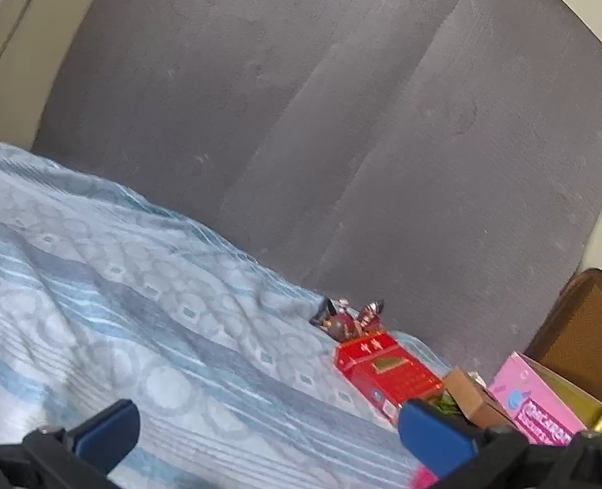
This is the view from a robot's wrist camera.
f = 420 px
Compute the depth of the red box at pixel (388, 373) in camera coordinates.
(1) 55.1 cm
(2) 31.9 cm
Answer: 2
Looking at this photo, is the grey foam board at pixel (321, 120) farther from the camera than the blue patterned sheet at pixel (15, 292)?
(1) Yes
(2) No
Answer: 1
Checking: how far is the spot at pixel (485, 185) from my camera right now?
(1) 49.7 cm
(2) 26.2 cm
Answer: 1
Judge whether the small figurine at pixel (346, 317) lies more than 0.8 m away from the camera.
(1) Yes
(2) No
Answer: 2
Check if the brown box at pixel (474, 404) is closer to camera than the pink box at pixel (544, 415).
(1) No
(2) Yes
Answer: 2
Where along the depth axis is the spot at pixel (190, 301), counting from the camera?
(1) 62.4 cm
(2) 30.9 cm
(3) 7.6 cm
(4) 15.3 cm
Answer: 2
